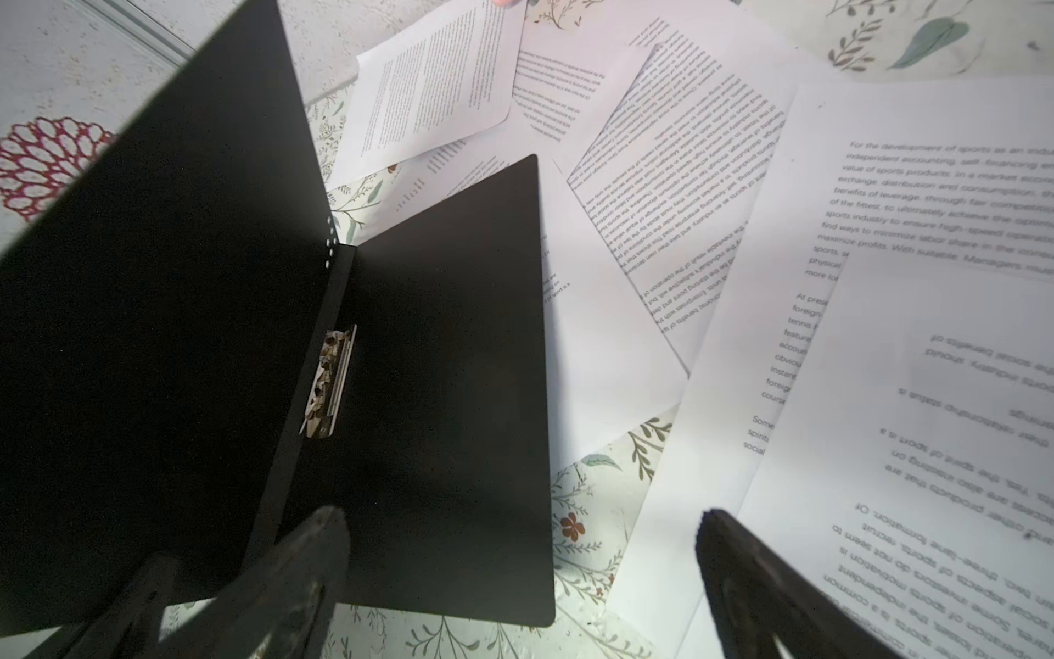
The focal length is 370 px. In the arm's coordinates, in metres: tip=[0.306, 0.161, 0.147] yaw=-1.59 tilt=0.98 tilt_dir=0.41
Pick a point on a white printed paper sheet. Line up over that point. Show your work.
White printed paper sheet: at (935, 188)
Going straight down, the gripper lands at: (649, 504)
Gap right in the image ~ 0.153 m
Gap up in the image ~ 0.130 m
Image right, in the arm's axes = (cos(yaw), sin(yaw)) = (cos(-1.59), sin(-1.59)) = (-0.019, -1.000)
Image up, in the arm's axes = (-sin(yaw), cos(yaw)) = (1.000, -0.019)
Move = gap right * image right + gap up * image up = 0.153 * (-0.019, -1.000) + 0.130 * (1.000, -0.019) = (0.127, -0.155) m
New position = tip + move = (0.306, 0.161) + (0.127, -0.155) = (0.433, 0.006) m
Distance to move = sqrt(0.127**2 + (-0.155)**2) = 0.200 m
Lined up before moving (within 0.02 m)? 0.200 >= 0.02, so no
